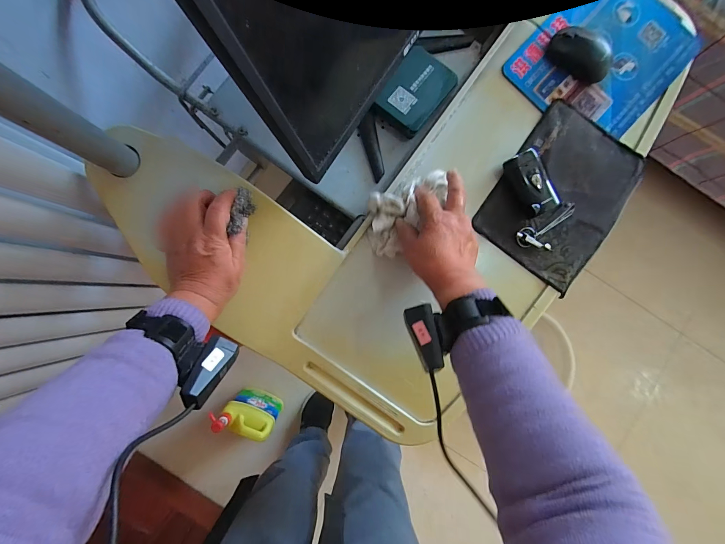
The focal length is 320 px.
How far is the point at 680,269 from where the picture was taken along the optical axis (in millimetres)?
1258

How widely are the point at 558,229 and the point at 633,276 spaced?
115.1 cm

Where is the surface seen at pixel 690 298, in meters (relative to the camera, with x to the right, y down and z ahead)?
(1.321, 0.106, 1.305)

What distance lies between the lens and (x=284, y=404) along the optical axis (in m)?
1.069

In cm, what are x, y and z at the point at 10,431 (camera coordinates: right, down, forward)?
(-22.0, 10.0, 20.3)

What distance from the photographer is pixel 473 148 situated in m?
0.487

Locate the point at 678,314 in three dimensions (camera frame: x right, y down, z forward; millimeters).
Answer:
(1306, 174, 1341)

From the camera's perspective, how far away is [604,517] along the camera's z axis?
7.92 inches

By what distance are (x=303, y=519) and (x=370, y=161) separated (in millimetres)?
640

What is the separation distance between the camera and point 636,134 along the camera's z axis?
499 mm

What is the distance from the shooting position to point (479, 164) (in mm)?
486

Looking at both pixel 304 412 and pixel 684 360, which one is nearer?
pixel 304 412

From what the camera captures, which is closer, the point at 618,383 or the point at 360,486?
the point at 360,486

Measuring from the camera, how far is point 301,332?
1.487ft

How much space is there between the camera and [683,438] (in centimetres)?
119.5

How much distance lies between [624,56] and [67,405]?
78.7 centimetres

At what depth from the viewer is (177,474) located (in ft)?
3.339

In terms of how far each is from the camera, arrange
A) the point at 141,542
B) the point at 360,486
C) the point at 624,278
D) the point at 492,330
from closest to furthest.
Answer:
1. the point at 492,330
2. the point at 360,486
3. the point at 141,542
4. the point at 624,278

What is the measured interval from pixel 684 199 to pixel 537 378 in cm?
131.8

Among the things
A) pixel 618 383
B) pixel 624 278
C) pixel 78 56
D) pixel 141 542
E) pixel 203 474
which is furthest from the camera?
pixel 624 278

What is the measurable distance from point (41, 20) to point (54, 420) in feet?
1.604

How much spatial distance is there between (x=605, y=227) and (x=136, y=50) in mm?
725
